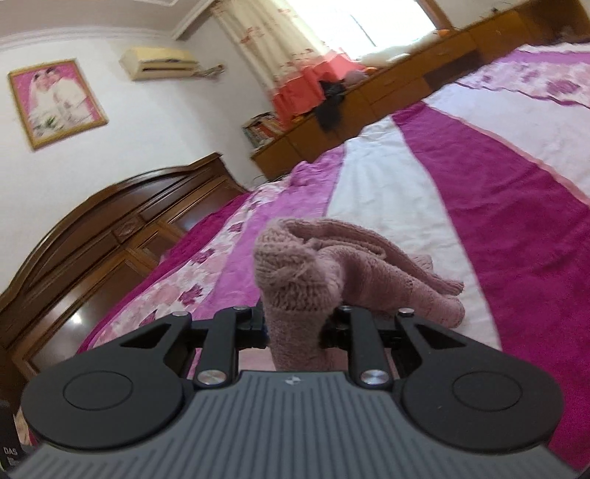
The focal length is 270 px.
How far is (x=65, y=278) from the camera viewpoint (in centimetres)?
84.3

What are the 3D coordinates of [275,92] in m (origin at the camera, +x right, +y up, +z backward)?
(-0.177, 1.300, -2.382)

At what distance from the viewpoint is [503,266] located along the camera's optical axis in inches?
9.43

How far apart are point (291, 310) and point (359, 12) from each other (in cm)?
297.2

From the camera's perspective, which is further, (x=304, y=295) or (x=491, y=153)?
(x=491, y=153)

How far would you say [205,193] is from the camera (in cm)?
171.5

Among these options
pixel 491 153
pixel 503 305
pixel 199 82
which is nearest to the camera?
pixel 503 305

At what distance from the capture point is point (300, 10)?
2040 millimetres

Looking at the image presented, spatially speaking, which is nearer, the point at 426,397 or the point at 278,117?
the point at 426,397

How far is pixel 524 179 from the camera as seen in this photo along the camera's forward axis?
0.289 metres

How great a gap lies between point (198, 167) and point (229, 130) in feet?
2.712

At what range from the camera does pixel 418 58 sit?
5.681 ft

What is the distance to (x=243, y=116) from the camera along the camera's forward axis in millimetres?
2706

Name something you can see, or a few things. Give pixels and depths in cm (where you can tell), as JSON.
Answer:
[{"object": "pink knitted garment", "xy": [291, 279]}, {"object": "dark wooden headboard", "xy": [92, 235], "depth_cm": 103.4}]

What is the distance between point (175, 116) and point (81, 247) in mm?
1359

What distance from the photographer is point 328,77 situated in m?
2.183

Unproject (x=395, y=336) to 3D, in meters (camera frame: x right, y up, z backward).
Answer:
(0.034, -0.035, -0.082)

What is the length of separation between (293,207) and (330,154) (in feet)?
1.667
